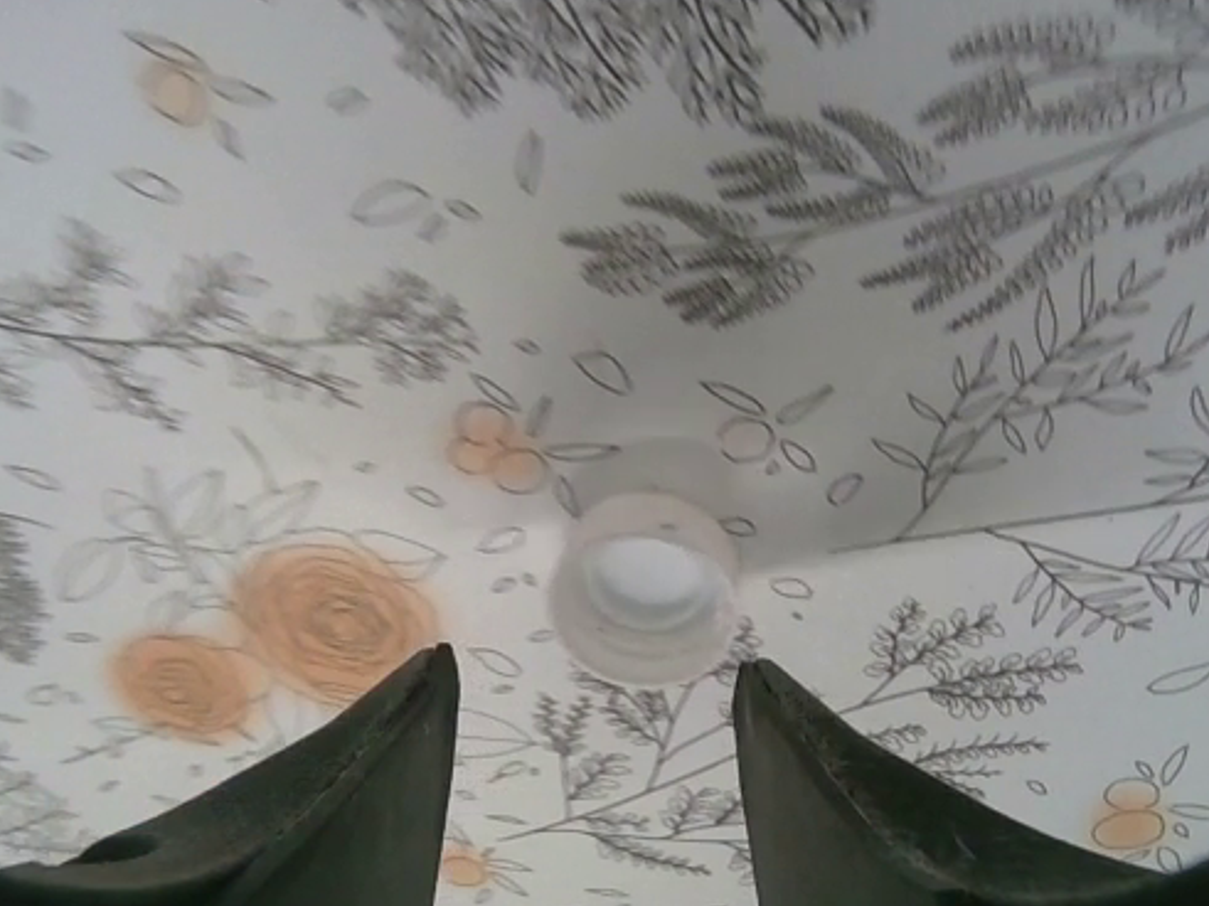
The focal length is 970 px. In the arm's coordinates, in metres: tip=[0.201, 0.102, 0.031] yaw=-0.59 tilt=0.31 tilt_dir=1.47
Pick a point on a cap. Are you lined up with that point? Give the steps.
Cap: pixel (646, 587)
Where the gripper would land: (617, 585)
Offset right in the picture ≈ 0.005 m
Offset up in the picture ≈ 0.000 m
Picture right, in the arm's axes = (cos(yaw), sin(yaw)) = (cos(-0.59), sin(-0.59)) = (0.831, -0.556)
Picture up, in the arm's axes = (-sin(yaw), cos(yaw)) = (0.556, 0.831)
Move = offset right × picture right + offset up × picture up = 0.005 × (0.831, -0.556) + 0.000 × (0.556, 0.831) = (0.004, -0.003) m
Target = tip + move = (0.201, 0.102) + (0.004, -0.003) = (0.205, 0.099) m
Distance to move = √(0.004² + (-0.003)²) = 0.005 m
Lined up (within 0.02 m)? 0.005 < 0.02, so yes
